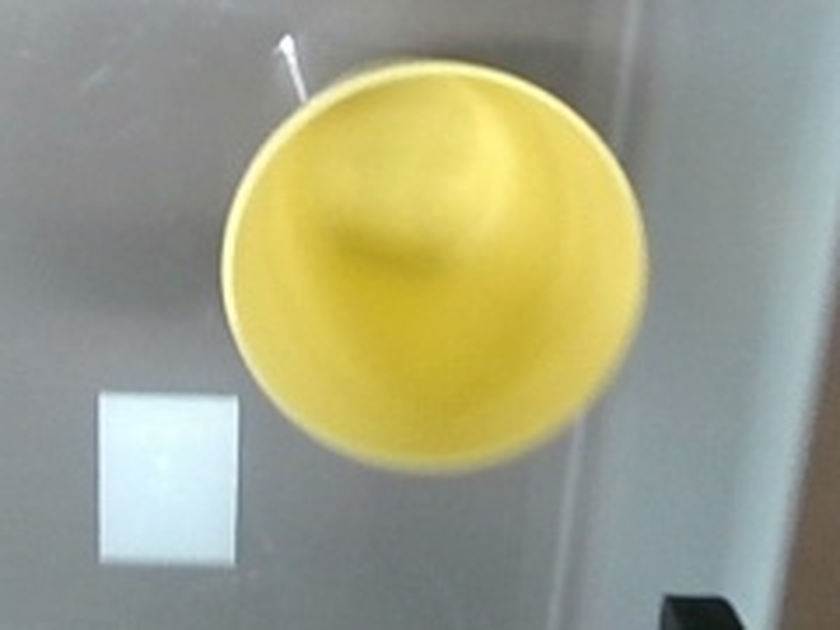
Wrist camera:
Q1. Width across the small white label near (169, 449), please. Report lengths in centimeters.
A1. About 3.5 cm

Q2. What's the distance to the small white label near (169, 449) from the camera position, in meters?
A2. About 0.343 m

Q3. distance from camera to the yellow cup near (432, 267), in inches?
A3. About 12.8 in

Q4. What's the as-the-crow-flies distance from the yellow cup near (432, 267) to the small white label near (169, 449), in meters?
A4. About 0.083 m

